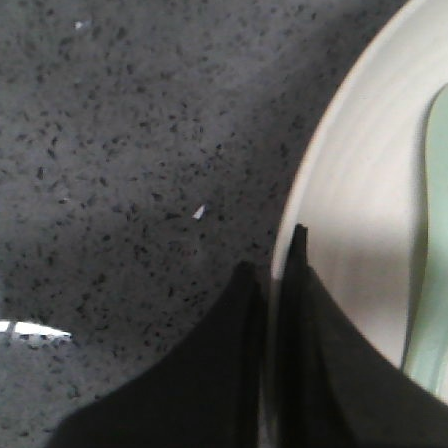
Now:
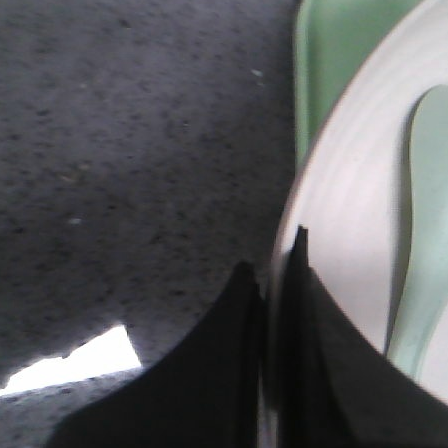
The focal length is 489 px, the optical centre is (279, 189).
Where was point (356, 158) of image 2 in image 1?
moved
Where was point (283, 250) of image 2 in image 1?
moved
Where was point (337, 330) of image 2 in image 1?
on the gripper
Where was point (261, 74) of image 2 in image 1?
out of view
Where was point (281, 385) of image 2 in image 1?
on the gripper
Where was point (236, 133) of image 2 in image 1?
out of view
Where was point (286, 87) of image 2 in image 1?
out of view
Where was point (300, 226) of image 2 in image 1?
moved
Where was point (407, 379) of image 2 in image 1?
on the gripper
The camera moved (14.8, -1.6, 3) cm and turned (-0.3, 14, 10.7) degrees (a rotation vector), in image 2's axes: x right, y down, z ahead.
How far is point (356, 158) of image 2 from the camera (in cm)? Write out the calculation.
Match in image 1: it moved, so can't triangulate
Estimated depth: about 14.8 cm
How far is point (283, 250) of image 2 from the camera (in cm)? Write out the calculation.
Match in image 1: it moved, so can't triangulate
Estimated depth: about 12.0 cm
